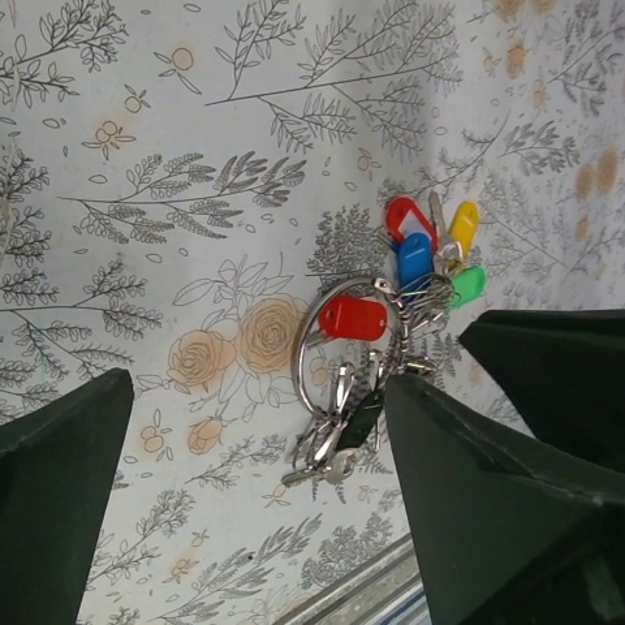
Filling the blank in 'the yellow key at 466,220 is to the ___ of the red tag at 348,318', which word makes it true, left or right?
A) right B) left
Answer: A) right
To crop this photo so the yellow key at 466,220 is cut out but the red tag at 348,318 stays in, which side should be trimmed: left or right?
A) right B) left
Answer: A) right
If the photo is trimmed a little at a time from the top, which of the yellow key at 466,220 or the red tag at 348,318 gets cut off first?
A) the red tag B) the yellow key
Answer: B) the yellow key
